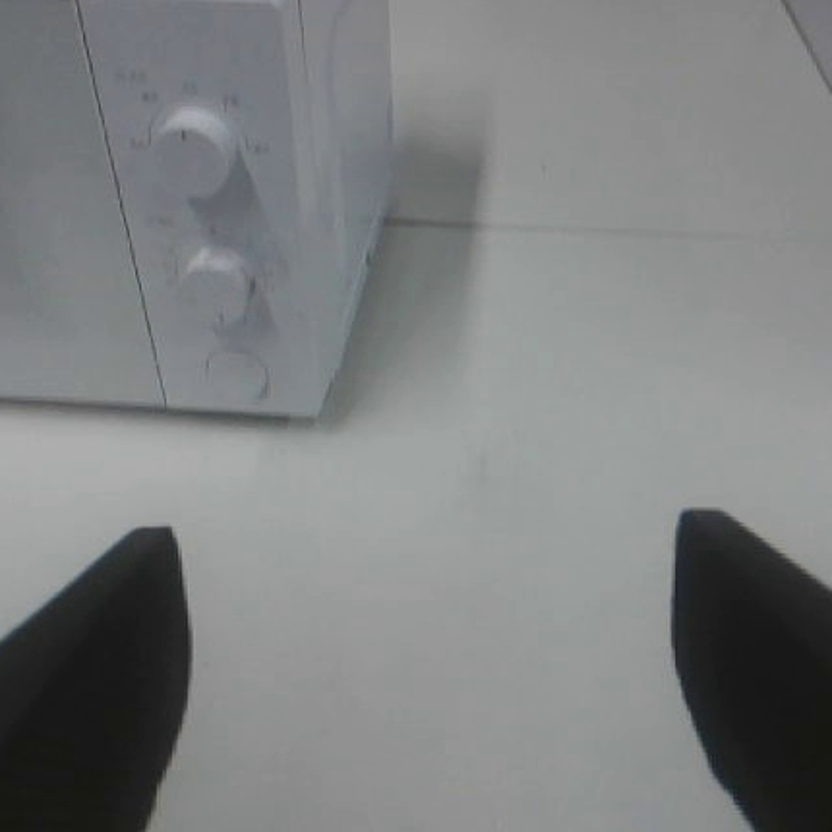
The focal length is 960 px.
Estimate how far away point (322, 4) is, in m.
0.484
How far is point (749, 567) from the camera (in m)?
0.105
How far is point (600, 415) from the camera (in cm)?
58.0
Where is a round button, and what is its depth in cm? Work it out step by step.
Position in the image: (192, 140)
Opposite edges: (195, 107), (195, 196)
Apparent size = 196 - 107 = 89 px
Real size: about 4.1 cm
Depth = focal length * real size / apparent size = 960 * 4.1 / 89 = 44.2 cm
